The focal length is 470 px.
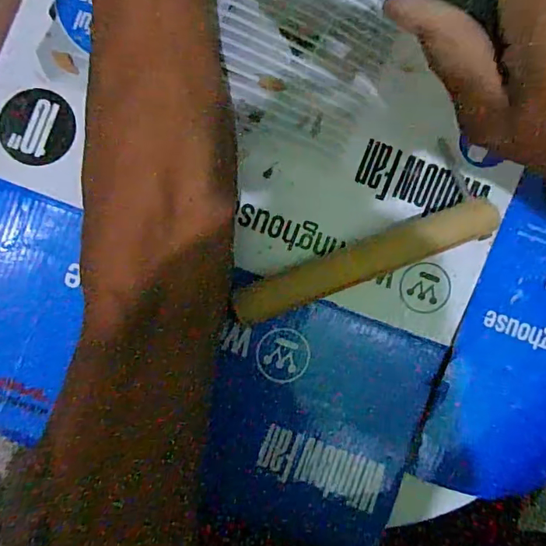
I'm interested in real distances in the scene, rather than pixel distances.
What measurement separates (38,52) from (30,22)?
0.017m

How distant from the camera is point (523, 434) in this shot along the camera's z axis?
32.0cm

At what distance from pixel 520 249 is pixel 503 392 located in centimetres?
9.8

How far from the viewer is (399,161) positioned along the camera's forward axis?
0.310m

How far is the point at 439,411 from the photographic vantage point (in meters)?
0.320

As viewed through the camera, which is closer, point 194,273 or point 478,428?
point 194,273

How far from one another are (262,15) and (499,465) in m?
0.340

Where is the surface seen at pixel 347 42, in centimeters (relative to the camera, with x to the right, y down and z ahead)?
(4.8, -14.8, 29.9)

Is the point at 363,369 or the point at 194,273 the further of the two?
the point at 363,369

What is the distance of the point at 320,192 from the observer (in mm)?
310

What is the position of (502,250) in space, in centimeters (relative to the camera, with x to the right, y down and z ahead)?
(15.4, -1.5, 31.3)

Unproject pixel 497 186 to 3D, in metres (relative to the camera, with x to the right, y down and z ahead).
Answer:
(0.150, -0.058, 0.311)

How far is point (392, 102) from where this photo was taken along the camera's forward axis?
30.4 cm

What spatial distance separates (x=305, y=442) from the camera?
12.22 inches

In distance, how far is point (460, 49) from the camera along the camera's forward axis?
0.179m

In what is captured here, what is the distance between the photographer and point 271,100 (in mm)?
299

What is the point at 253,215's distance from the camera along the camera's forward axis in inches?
11.96

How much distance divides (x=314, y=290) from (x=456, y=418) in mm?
132

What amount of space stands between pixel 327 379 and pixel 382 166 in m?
0.148
